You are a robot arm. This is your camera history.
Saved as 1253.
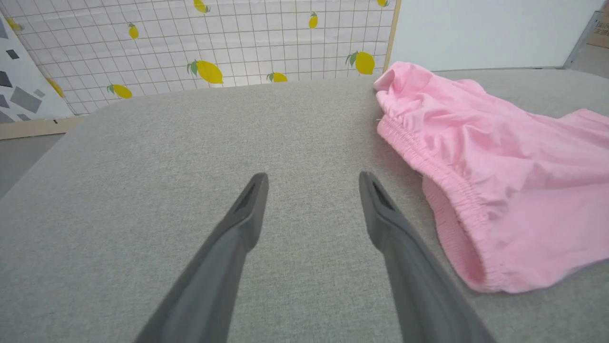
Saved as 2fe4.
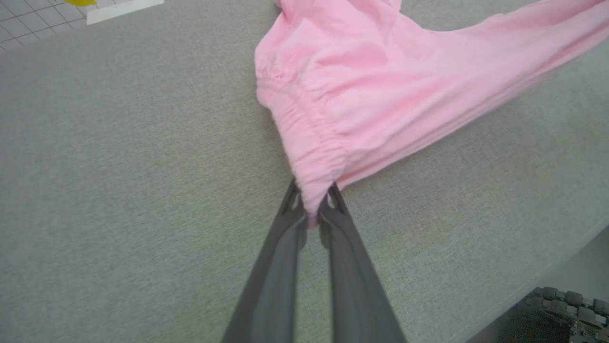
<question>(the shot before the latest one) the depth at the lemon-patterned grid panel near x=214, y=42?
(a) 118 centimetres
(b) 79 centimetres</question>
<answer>b</answer>
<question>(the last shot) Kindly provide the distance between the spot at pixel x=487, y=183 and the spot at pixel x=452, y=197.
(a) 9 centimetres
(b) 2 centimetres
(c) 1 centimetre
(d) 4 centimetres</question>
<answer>d</answer>
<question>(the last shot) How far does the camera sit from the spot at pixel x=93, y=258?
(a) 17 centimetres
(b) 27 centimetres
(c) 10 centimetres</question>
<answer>a</answer>
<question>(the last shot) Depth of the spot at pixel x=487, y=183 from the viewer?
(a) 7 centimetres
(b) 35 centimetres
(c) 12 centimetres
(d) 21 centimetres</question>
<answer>d</answer>
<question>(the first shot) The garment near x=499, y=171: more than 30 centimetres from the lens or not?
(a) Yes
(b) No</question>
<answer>b</answer>
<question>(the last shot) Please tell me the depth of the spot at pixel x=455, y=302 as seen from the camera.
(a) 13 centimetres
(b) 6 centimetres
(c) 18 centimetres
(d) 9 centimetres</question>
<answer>c</answer>
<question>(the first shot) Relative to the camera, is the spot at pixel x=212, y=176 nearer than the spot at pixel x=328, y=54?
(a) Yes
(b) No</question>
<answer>a</answer>
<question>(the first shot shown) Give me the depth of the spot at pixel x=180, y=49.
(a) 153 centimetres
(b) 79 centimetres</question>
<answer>b</answer>
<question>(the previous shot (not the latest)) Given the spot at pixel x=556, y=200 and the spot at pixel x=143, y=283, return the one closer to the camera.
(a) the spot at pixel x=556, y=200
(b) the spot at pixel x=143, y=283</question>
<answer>b</answer>
